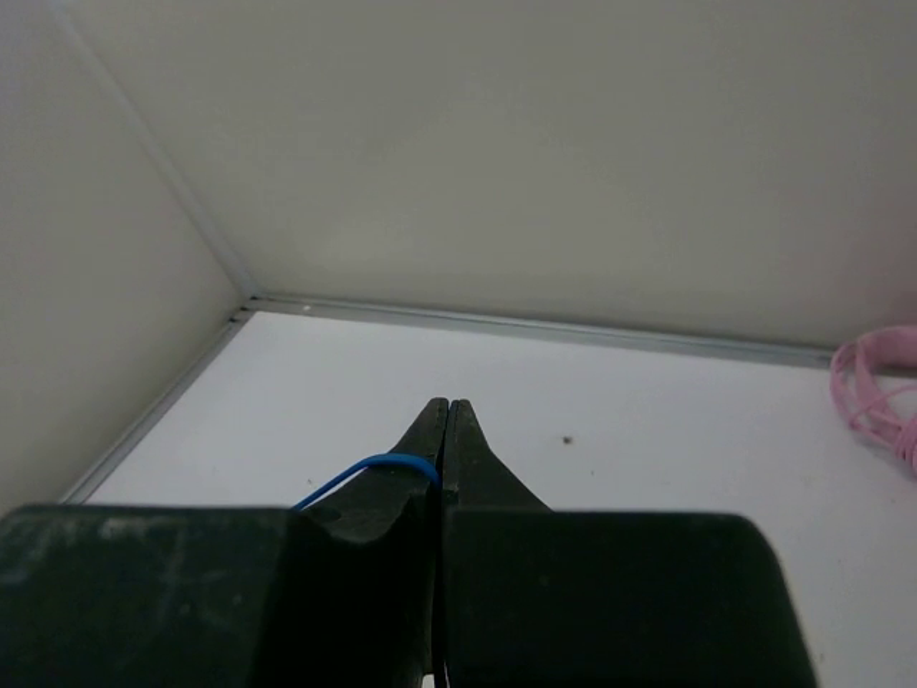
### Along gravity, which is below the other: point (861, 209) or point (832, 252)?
Point (832, 252).

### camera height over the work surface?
49.9 cm.

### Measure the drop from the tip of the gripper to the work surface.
38.9 cm.

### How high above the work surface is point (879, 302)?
6.5 cm.

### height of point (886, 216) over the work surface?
16.6 cm.

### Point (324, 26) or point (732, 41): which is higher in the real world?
Point (324, 26).

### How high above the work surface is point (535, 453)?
0.0 cm.

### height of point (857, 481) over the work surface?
0.0 cm.

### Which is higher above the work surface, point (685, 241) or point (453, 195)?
Point (453, 195).

